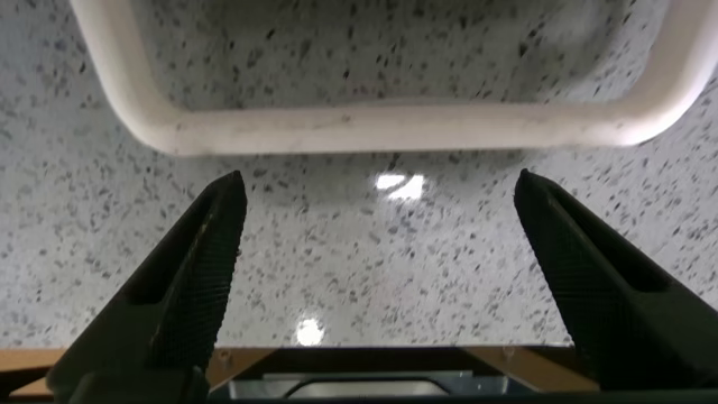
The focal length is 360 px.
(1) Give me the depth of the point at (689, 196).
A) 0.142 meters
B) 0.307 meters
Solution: A
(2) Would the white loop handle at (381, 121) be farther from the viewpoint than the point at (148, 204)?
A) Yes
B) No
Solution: B
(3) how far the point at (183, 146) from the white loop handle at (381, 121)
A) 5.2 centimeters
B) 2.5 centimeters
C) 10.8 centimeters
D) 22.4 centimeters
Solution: A
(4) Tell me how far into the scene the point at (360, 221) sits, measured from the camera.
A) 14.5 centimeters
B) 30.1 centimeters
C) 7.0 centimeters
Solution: A
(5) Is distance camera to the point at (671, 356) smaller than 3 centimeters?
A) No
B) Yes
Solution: A
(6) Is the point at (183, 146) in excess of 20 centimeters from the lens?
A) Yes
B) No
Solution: B
